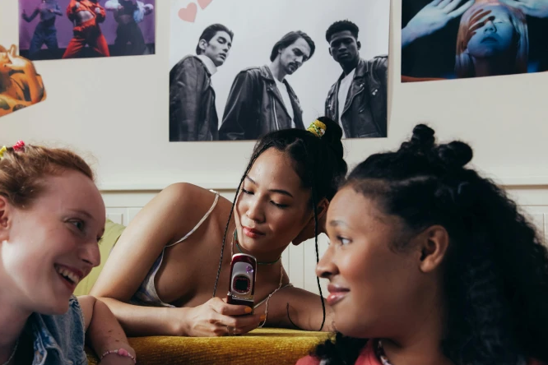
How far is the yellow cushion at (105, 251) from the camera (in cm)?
168.2
